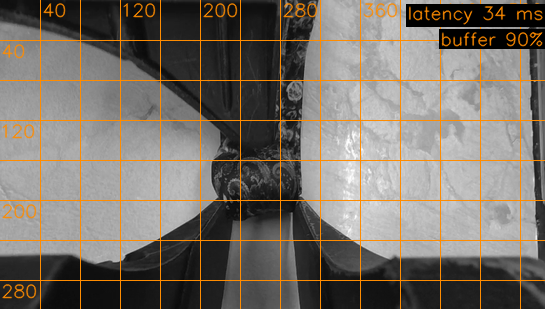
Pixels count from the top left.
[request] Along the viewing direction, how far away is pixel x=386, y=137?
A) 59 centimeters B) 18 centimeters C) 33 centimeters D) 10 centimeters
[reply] B
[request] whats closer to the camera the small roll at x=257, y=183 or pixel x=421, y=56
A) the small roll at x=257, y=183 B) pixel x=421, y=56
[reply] A
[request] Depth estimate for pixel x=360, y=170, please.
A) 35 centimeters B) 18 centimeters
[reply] B
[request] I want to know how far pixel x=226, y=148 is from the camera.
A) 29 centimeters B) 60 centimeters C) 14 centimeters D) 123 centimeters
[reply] C
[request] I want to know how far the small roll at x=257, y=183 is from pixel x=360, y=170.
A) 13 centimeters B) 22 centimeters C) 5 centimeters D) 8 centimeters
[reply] D
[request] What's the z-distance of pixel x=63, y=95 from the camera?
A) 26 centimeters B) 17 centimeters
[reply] B
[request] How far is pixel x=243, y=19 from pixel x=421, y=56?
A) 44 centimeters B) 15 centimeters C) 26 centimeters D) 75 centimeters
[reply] B
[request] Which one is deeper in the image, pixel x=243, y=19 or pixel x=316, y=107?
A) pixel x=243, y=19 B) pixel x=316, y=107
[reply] B
